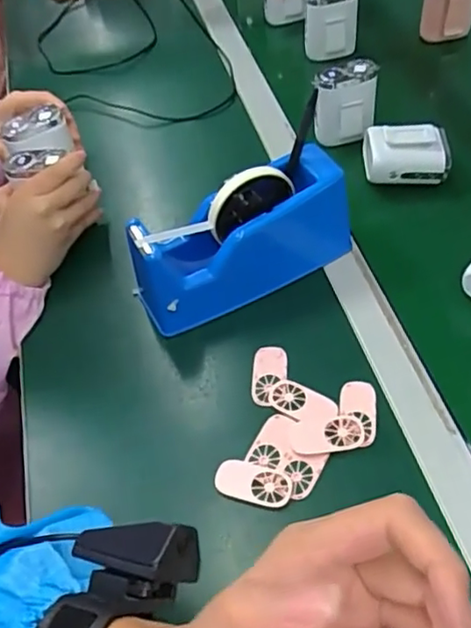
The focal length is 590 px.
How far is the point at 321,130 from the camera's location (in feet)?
2.26

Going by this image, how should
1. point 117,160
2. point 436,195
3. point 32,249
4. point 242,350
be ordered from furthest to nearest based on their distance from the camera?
point 117,160 > point 436,195 > point 32,249 > point 242,350

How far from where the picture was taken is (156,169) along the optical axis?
2.678 feet

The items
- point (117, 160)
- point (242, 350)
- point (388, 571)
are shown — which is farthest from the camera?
point (117, 160)

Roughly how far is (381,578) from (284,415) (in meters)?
0.26

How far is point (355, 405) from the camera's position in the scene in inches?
18.91

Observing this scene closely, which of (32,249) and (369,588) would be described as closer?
(369,588)

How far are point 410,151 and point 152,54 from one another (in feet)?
1.57

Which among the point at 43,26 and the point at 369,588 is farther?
the point at 43,26

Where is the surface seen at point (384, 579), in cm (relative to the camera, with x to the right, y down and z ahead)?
(5.9, 10.4, 22.8)

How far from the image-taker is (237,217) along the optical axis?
539 millimetres

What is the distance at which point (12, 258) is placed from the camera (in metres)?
0.60

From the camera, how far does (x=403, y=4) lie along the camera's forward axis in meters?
1.28

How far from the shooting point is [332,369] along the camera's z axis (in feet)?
1.65

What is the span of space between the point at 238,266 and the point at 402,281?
20.6 centimetres

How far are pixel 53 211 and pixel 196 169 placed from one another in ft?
0.95

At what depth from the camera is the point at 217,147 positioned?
31.55 inches

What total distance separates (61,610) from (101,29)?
0.93 m

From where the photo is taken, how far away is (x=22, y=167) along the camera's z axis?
0.60 m

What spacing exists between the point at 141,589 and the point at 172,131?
2.006 ft

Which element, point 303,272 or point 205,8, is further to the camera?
point 205,8

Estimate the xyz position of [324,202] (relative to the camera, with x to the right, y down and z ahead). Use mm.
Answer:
(80, -100, 535)

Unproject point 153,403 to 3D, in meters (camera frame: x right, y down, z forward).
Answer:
(-0.069, 0.078, 0.511)
